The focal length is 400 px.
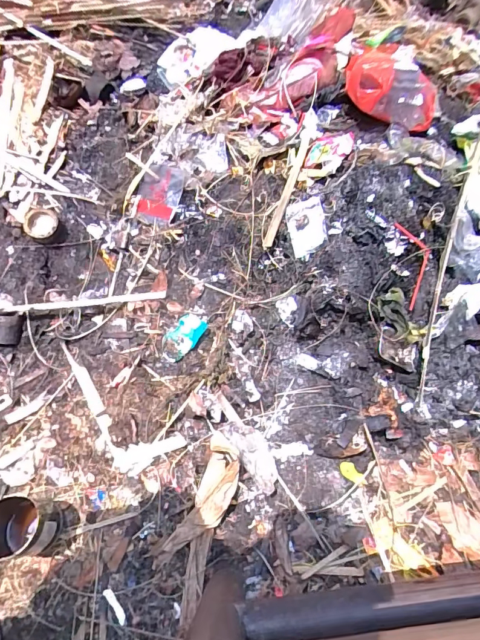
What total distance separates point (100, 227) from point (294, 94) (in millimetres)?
650

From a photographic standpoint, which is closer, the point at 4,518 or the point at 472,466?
the point at 4,518

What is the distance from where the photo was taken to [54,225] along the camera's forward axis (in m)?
1.07

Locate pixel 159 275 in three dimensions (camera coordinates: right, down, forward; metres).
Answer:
(-0.198, -0.110, 0.992)

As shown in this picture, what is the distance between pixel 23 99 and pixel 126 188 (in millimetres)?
614

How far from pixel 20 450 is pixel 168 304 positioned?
457 millimetres

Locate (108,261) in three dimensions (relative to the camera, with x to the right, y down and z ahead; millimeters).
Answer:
(-354, -159, 1079)

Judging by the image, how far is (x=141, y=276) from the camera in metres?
1.02

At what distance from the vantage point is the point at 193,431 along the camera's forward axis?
883 millimetres

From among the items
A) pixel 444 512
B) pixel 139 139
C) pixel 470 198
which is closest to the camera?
pixel 444 512

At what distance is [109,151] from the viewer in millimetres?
1210

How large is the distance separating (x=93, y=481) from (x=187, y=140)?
892mm

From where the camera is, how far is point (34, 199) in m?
1.14

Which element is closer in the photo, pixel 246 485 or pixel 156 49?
pixel 246 485

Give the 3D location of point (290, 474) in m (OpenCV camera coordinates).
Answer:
(0.106, 0.324, 0.840)

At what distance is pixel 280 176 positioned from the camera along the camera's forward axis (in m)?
1.03

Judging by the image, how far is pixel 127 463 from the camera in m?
0.87

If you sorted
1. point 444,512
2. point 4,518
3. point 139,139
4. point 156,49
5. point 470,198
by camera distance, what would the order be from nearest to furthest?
point 4,518 → point 444,512 → point 470,198 → point 139,139 → point 156,49

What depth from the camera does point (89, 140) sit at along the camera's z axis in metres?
1.23

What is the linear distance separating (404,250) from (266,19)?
0.99 metres

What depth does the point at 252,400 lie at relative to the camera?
882 millimetres

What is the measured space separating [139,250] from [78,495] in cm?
58.9
